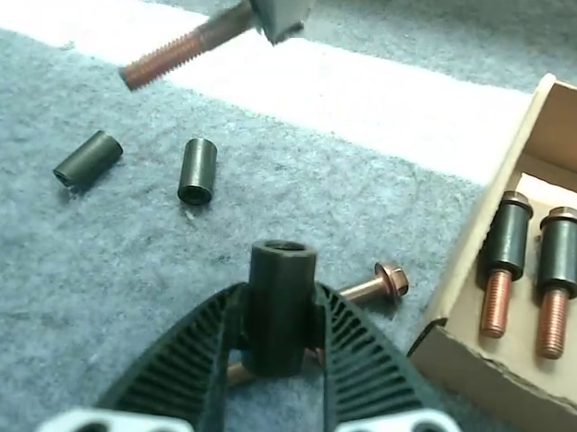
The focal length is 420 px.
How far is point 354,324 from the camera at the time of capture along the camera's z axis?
10.7 centimetres

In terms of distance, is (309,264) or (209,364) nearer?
(209,364)

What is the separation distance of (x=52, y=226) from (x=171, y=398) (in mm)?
171

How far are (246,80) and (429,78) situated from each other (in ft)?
0.41

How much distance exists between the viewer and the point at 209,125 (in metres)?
0.26

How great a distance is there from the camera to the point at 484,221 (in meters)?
0.16

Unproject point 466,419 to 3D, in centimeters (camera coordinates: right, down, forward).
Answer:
(7.1, 8.1, 16.5)

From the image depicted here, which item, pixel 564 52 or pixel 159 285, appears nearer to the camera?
pixel 159 285

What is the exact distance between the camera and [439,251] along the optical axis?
209mm

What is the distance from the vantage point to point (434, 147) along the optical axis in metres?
0.25

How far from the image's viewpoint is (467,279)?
0.20 meters

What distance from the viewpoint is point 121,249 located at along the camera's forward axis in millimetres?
211

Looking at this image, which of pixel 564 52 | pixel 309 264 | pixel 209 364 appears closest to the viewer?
pixel 209 364

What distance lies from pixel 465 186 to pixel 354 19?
0.576 ft

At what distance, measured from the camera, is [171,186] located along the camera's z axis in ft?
0.77

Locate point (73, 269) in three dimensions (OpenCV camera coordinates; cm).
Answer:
(-10.4, 2.6, 20.5)

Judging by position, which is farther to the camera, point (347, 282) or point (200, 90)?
point (200, 90)

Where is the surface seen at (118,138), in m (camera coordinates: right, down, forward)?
(-0.102, -0.047, 0.255)

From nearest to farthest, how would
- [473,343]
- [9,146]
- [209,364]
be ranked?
[209,364] → [473,343] → [9,146]

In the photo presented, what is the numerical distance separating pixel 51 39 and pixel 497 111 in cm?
32.1

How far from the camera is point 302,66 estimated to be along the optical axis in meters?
0.29

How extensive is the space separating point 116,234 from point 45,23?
21.7cm

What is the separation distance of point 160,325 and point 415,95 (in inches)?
8.32
